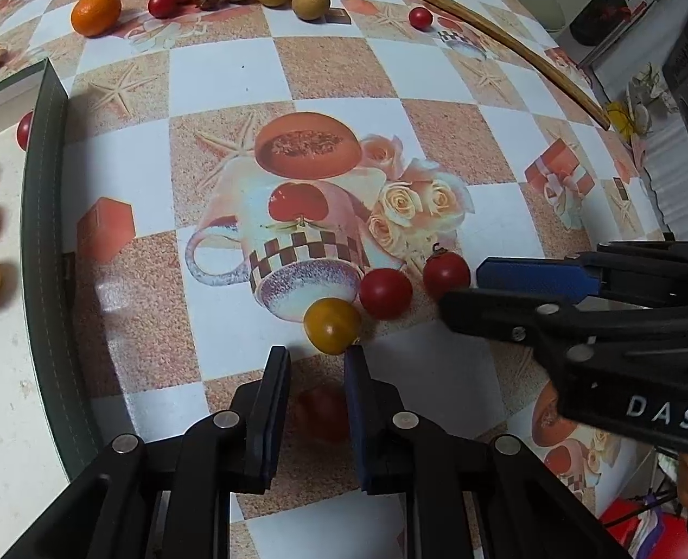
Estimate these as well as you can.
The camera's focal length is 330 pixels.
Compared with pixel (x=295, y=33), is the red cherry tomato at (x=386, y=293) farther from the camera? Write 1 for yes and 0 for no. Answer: 0
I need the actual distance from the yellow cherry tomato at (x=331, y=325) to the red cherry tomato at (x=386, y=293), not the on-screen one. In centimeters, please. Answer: ~2.6 centimeters
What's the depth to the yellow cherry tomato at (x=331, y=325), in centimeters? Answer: ~12.0 centimeters
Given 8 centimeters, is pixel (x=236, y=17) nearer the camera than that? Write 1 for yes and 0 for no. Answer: 0
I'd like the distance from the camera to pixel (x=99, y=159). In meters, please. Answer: ~0.124 meters
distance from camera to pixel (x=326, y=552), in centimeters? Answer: ~11.1 centimeters
